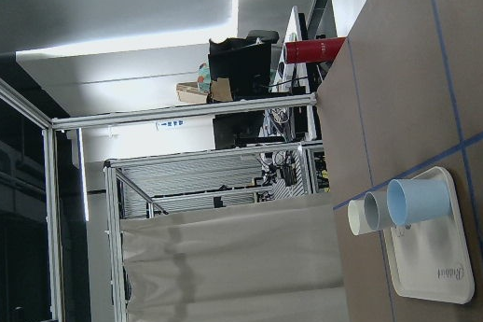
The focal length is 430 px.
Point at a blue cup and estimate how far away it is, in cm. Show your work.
Location: (414, 200)
Endpoints: (387, 202), (449, 202)
Apparent size = 449 − 387 = 62 px
Real size ≈ 9.6 cm
Distance = focal length × real size / apparent size = 430 × 9.6 / 62 = 66.6 cm
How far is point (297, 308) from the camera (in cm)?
193.8
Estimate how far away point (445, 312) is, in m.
0.75
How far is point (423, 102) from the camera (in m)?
0.75
